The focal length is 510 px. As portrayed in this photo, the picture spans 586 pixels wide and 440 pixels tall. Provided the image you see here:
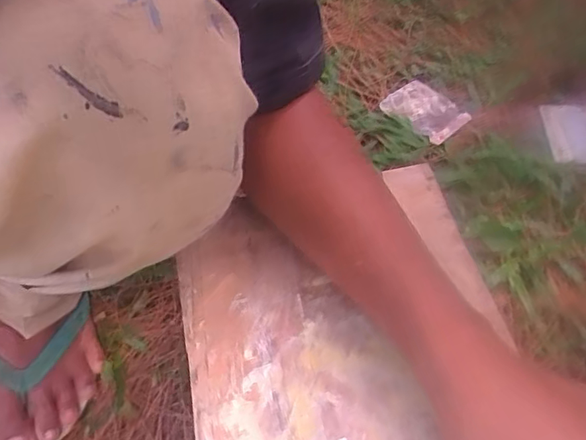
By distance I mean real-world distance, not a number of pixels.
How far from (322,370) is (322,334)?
2.7 centimetres

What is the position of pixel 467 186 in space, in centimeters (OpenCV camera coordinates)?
(21.2, -4.1, 62.7)

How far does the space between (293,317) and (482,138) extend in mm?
452

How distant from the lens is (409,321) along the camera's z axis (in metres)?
0.270

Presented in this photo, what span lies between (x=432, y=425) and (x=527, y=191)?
437 mm

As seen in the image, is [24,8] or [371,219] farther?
[371,219]

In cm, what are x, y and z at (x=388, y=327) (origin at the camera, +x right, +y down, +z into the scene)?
(5.3, 5.9, 28.4)

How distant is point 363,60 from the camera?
78.0 cm

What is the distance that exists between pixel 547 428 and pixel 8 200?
23.8 centimetres

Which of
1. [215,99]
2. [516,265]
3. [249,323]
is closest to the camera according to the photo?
[215,99]

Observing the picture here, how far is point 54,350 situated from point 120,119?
37.0 centimetres

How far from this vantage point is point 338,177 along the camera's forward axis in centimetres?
34.0

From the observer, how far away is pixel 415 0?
86.3 centimetres

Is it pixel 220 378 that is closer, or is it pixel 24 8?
pixel 24 8

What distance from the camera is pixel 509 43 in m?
0.811

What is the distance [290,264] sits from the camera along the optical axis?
0.382 metres

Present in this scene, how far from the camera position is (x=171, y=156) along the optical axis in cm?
19.4

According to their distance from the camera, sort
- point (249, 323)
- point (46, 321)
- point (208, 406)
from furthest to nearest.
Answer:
point (46, 321) > point (249, 323) > point (208, 406)

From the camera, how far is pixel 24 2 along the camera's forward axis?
171 mm

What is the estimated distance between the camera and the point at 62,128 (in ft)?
0.557

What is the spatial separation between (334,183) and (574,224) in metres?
0.431

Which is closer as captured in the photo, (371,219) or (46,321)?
(371,219)

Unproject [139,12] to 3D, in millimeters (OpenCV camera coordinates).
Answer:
(-54, -73, 182)
